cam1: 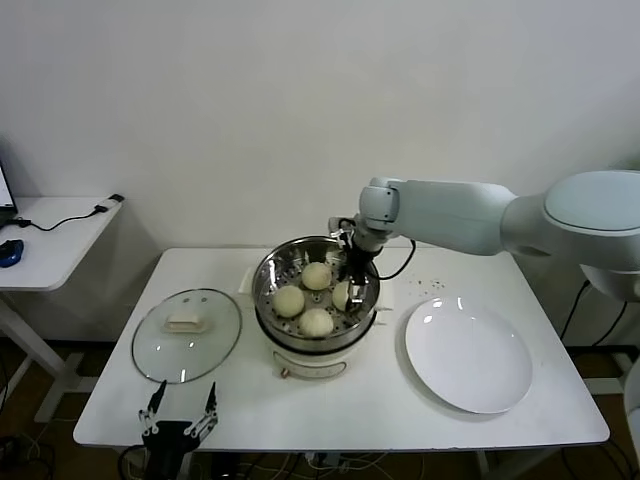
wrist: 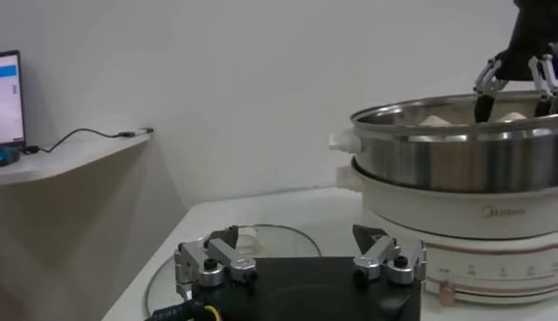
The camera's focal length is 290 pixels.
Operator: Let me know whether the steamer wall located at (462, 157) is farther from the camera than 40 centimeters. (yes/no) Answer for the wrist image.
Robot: No
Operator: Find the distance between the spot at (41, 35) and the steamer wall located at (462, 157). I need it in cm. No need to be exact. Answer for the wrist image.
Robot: Going straight from the spot at (41, 35) to the steamer wall located at (462, 157) covers 94 centimeters.
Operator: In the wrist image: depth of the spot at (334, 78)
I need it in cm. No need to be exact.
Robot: The z-distance from the camera to the spot at (334, 78) is 70 centimeters.
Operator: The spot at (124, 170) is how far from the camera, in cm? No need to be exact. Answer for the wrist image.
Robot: In camera coordinates, the spot at (124, 170) has a depth of 78 centimeters.
